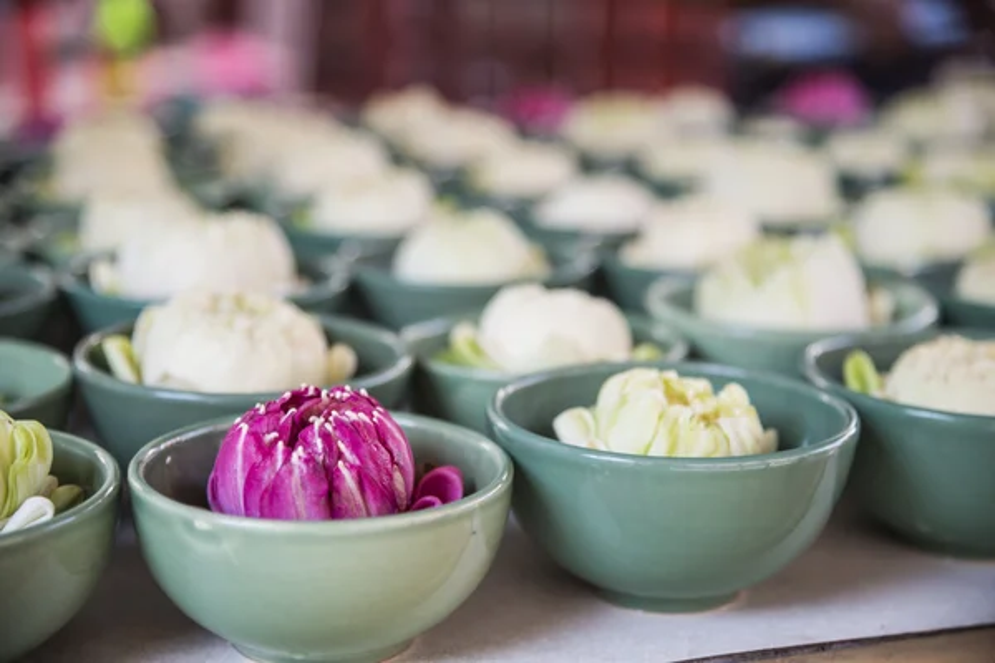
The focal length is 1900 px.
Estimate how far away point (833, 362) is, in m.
0.716
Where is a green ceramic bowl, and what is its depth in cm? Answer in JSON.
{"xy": [674, 496], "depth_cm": 58.1}
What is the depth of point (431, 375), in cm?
70.4
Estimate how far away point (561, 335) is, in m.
0.726
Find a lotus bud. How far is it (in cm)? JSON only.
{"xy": [314, 459], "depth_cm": 55.9}
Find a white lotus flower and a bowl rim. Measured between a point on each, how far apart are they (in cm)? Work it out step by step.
White lotus flower: at (667, 418), depth: about 60.9 cm
Bowl rim: at (324, 527), depth: about 53.4 cm
Gap in the image plane: about 10.6 cm
Depth gap = 60.9 - 53.4 = 7.5 cm
Straight-line distance = sqrt(gap in the image plane^2 + depth gap^2) = sqrt(10.6^2 + 7.5^2) = 13.0 cm
